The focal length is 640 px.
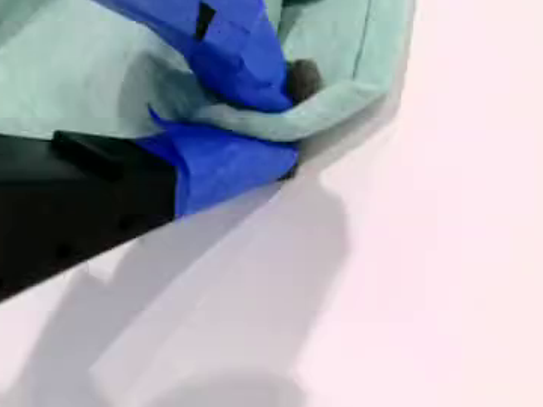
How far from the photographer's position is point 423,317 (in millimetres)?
125

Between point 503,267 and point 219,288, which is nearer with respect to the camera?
point 503,267

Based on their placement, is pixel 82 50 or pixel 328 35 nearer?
pixel 328 35

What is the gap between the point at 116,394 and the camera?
6.42 inches

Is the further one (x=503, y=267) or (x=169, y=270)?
(x=169, y=270)

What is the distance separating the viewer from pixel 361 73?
0.426ft

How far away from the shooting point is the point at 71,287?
18.1 centimetres

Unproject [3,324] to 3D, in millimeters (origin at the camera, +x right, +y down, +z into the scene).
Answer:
(-70, 35, 189)

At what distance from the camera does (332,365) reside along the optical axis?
0.13m

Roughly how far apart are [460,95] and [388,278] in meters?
0.04

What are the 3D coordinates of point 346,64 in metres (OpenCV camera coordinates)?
(0.015, -0.032, 0.131)

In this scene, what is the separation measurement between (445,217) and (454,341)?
25 millimetres

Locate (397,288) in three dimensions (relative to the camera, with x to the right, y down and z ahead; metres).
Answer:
(0.025, 0.019, 0.129)

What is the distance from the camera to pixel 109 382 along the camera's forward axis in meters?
0.17

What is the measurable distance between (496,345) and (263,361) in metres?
0.05

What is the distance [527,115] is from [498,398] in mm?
58

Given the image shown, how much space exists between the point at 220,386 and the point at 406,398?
4.3 cm

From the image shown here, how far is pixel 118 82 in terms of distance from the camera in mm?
168

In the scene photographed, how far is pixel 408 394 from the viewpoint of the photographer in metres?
0.12

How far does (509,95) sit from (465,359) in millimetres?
57

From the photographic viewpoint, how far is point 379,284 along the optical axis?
0.430 ft
